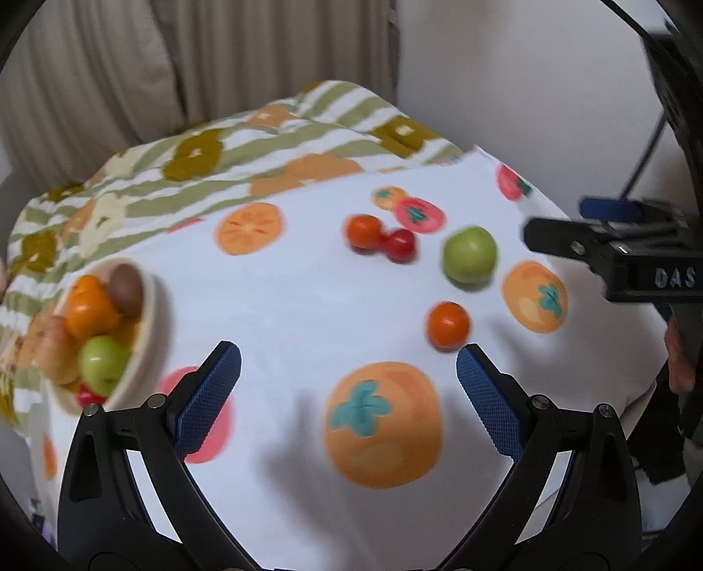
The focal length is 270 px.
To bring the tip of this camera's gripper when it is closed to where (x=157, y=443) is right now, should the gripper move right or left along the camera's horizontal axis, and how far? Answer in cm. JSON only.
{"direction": "left", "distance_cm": 5.0}

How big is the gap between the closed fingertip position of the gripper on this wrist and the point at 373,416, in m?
0.085

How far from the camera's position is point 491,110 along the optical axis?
27.93 inches

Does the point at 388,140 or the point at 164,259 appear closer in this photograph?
the point at 164,259

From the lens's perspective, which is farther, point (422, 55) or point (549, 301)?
point (422, 55)

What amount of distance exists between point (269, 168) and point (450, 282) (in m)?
0.610

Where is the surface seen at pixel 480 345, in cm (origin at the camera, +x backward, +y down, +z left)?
(-20.4, 6.5, -11.1)

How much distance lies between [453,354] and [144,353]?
10.13 inches

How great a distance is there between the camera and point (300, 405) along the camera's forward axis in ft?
0.587

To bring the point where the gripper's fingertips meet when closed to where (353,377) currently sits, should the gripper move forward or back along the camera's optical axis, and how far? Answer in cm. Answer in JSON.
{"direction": "forward", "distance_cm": 6.3}

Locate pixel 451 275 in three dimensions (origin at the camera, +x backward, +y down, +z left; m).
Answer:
(-0.234, 0.006, -0.092)

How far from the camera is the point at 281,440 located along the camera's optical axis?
0.530 feet

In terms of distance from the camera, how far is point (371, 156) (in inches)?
26.92

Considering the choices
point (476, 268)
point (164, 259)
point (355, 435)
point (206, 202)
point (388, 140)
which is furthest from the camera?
point (388, 140)

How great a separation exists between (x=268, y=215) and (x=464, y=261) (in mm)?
222

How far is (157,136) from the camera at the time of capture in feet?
2.860

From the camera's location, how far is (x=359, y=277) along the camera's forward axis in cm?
25.0

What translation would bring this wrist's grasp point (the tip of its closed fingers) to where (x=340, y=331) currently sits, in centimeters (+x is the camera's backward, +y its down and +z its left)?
(-8.7, 1.7, 0.7)

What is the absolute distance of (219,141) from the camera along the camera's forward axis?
72.5cm

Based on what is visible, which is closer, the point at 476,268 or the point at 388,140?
the point at 476,268

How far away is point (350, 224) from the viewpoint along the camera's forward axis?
0.831ft

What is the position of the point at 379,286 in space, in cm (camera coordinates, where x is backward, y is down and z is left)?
(-24.4, 1.6, -2.7)

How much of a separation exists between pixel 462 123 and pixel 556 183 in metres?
0.457

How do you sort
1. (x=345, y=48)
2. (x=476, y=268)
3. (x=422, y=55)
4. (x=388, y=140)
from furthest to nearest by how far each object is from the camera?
(x=345, y=48), (x=422, y=55), (x=388, y=140), (x=476, y=268)

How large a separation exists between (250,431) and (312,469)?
54mm

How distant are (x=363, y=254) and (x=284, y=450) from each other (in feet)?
0.624

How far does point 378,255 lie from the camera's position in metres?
0.266
